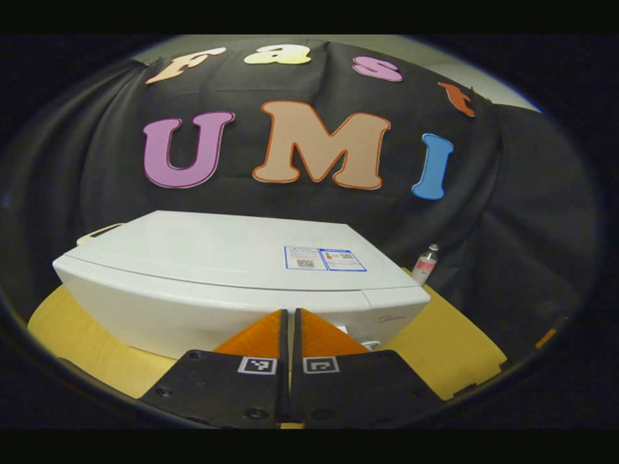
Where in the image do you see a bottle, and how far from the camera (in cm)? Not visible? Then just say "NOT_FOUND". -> (425, 264), 57.8 cm
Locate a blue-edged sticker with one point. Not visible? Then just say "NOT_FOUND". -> (325, 259)
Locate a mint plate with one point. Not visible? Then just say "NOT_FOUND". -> NOT_FOUND
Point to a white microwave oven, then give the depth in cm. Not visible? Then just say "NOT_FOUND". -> (240, 284), 15.5 cm
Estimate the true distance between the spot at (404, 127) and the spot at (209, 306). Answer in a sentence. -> A straight line from the spot at (404, 127) to the spot at (209, 306) would be 63.6 cm long.
